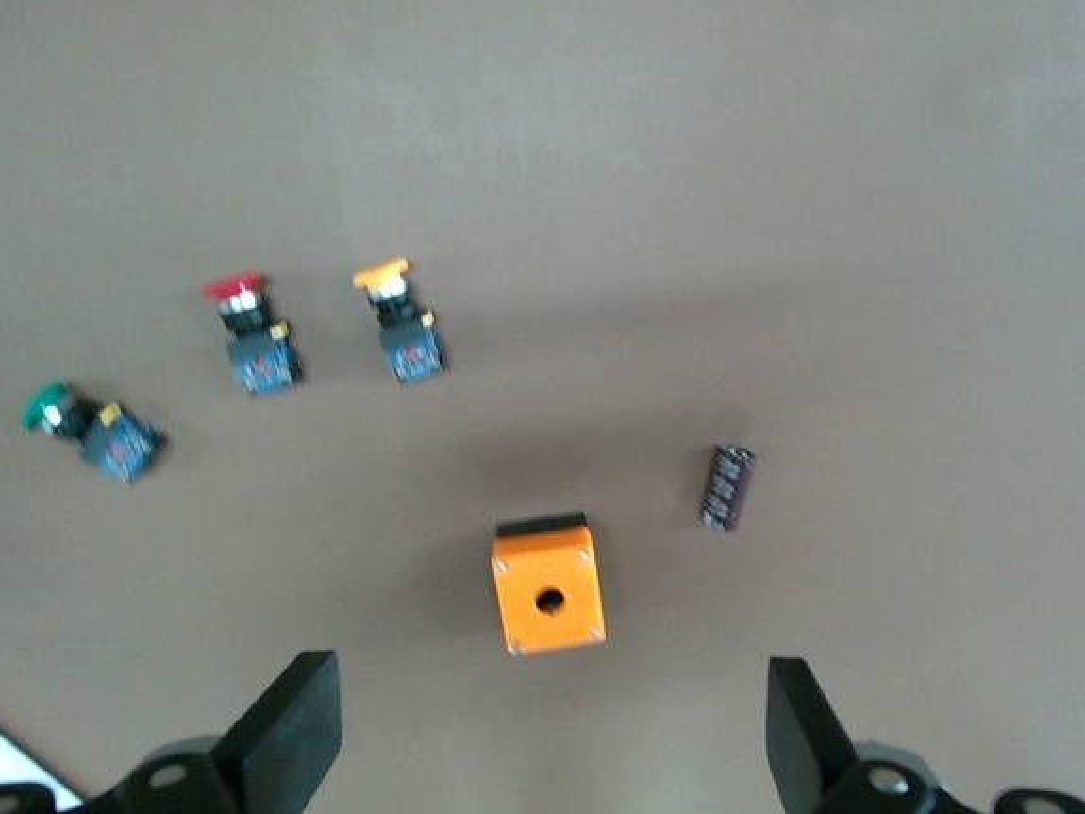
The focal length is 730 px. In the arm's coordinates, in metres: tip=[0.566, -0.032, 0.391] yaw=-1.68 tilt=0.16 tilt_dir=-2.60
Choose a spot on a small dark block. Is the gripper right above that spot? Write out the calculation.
Small dark block: at (729, 486)
Where the gripper would land: (537, 364)
Error right in the image ≈ 0.142 m
Error up in the image ≈ -0.095 m
Image right, in the arm's axes = (cos(yaw), sin(yaw)) = (cos(-1.68), sin(-1.68)) = (-0.109, -0.994)
Image up, in the arm's axes = (-sin(yaw), cos(yaw)) = (0.994, -0.109)
Move = error right × image right + error up × image up = 0.142 × (-0.109, -0.994) + (-0.095) × (0.994, -0.109) = (-0.110, -0.131) m
Goal = tip + move = (0.566, -0.032) + (-0.110, -0.131) = (0.456, -0.163) m
Distance to move = √((-0.110)² + (-0.131)²) = 0.171 m
Lined up (within 0.02 m)? 0.171 ≥ 0.02, so no
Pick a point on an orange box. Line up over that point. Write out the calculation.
Orange box: at (550, 590)
Where the gripper would land: (537, 364)
Error right in the image ≈ 0.004 m
Error up in the image ≈ -0.162 m
Image right, in the arm's axes = (cos(yaw), sin(yaw)) = (cos(-1.68), sin(-1.68)) = (-0.109, -0.994)
Image up, in the arm's axes = (-sin(yaw), cos(yaw)) = (0.994, -0.109)
Move = error right × image right + error up × image up = 0.004 × (-0.109, -0.994) + (-0.162) × (0.994, -0.109) = (-0.161, 0.014) m
Goal = tip + move = (0.566, -0.032) + (-0.161, 0.014) = (0.405, -0.018) m
Distance to move = √((-0.161)² + 0.014²) = 0.162 m
Lined up to begin with (within 0.02 m)? 0.162 ≥ 0.02, so no
